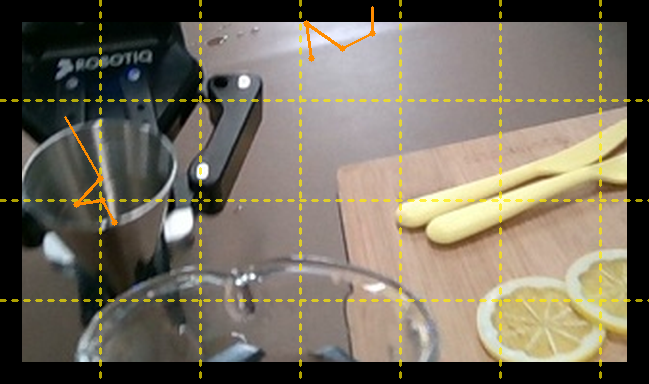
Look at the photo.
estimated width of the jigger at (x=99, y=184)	4.5 centimetres
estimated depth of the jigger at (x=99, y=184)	24.8 centimetres
